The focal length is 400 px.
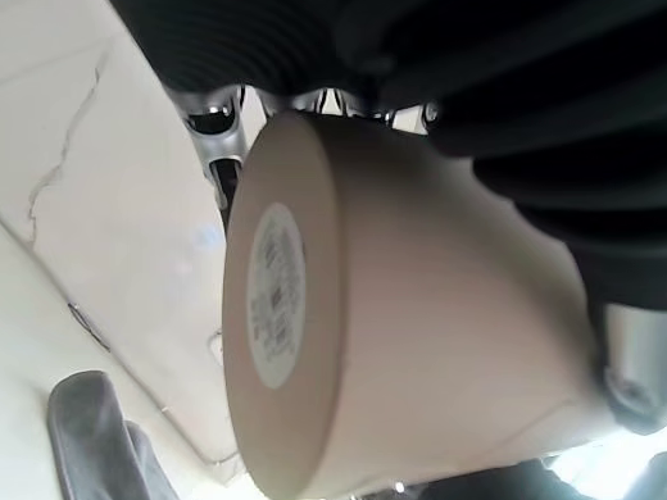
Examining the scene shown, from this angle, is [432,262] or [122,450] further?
[122,450]

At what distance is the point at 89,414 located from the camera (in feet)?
1.340

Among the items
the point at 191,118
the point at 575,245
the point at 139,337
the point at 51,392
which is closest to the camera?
the point at 575,245

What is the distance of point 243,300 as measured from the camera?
4.27 inches

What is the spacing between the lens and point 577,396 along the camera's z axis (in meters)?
0.083

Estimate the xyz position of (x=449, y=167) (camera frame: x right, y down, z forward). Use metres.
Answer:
(0.025, -0.018, 0.086)

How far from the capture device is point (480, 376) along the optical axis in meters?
0.075

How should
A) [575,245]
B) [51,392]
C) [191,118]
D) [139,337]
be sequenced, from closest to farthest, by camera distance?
[575,245]
[191,118]
[51,392]
[139,337]

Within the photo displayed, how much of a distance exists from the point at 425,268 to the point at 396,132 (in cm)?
3.5

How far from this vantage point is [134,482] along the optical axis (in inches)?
15.41

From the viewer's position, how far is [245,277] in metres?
0.107

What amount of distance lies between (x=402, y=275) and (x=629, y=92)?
41mm

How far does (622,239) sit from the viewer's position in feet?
0.188

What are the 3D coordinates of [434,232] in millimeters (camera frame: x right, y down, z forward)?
(20, -3, 77)

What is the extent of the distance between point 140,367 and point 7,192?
363 millimetres

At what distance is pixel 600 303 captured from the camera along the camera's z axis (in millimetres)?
73

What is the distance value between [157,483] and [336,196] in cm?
55.9

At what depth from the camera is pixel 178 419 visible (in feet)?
2.650

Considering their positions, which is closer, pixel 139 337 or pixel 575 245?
pixel 575 245

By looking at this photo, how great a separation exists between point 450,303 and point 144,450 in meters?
0.576

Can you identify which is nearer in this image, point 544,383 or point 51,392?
point 544,383

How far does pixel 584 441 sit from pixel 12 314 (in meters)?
0.598

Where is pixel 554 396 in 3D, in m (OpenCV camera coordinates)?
(0.049, 0.032, 0.081)
